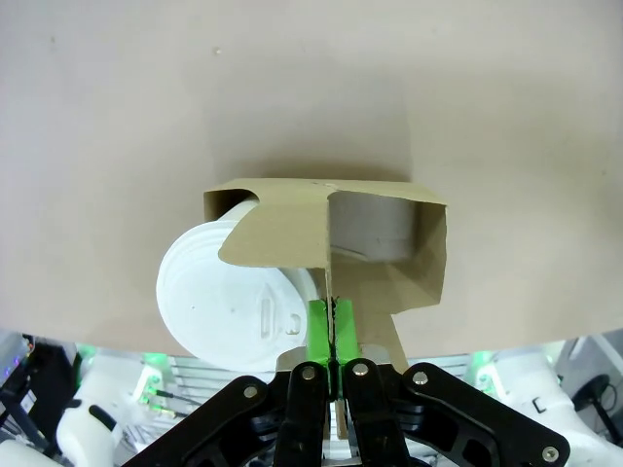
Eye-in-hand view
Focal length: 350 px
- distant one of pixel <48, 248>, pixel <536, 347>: pixel <536, 347>
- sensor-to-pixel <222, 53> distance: 12 in
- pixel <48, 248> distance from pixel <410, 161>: 19 in
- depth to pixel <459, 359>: 25 in
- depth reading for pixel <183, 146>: 13 in
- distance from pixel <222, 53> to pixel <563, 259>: 19 in
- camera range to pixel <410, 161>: 13 in
